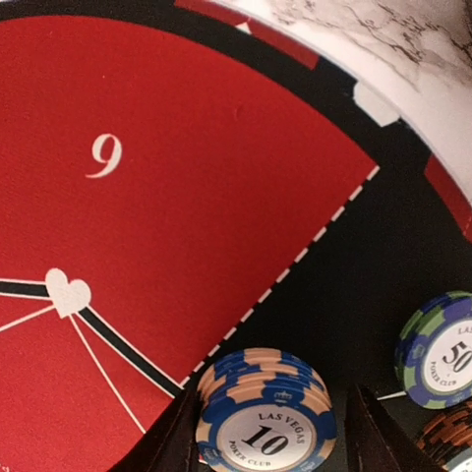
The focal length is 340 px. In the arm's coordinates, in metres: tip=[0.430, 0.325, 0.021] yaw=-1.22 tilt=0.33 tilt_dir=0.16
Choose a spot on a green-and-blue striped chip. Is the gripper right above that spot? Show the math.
Green-and-blue striped chip: at (453, 349)
Where the gripper would land: (274, 405)
Offset right in the image ≈ 0.056 m
Offset up in the image ≈ 0.016 m
Image right, in the arm's axes = (cos(yaw), sin(yaw)) = (cos(-1.22), sin(-1.22)) = (0.344, -0.939)
Image up, in the arm's axes = (-sin(yaw), cos(yaw)) = (0.939, 0.344)
Move = offset right · image right + offset up · image up = 0.056 · (0.344, -0.939) + 0.016 · (0.939, 0.344) = (0.034, -0.047) m
Target = tip + move = (0.430, 0.325) + (0.034, -0.047) = (0.464, 0.278) m
Length of the move = √(0.034² + (-0.047)²) = 0.058 m
Lined up (within 0.02 m)? 0.058 ≥ 0.02, so no
